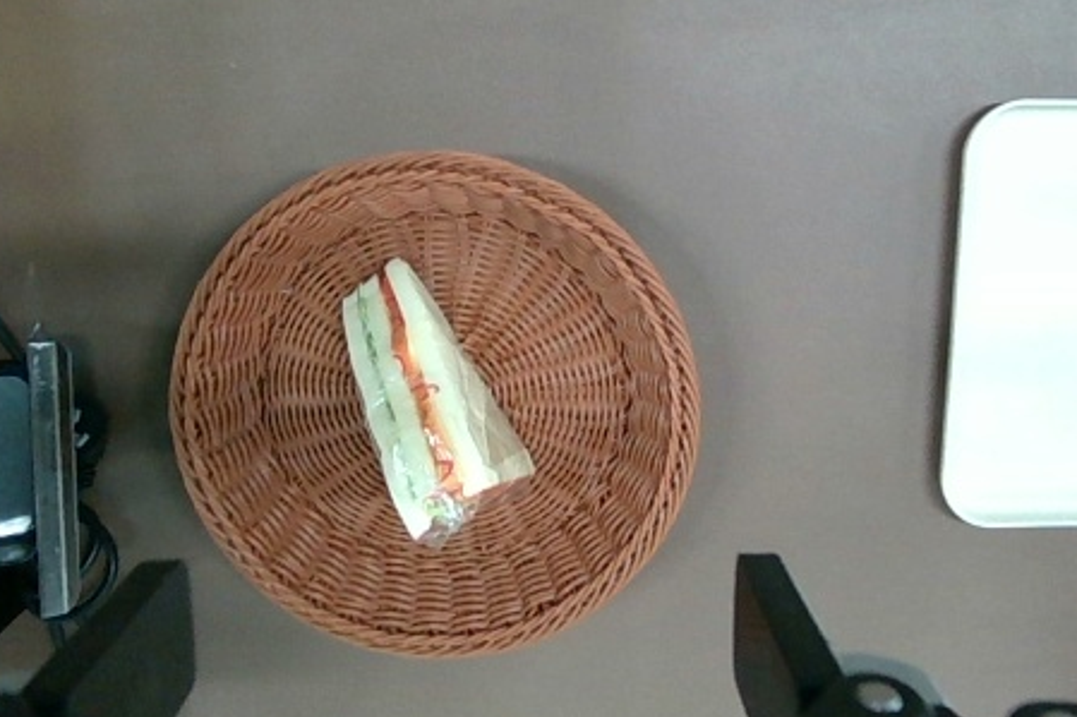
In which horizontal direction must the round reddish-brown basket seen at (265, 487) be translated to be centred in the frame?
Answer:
right
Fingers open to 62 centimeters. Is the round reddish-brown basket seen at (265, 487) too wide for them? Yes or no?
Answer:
no
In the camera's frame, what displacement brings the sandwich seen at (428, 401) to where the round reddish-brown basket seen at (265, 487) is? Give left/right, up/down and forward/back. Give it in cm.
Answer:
left by 11.0 centimeters, down by 6.4 centimeters, forward by 8.0 centimeters
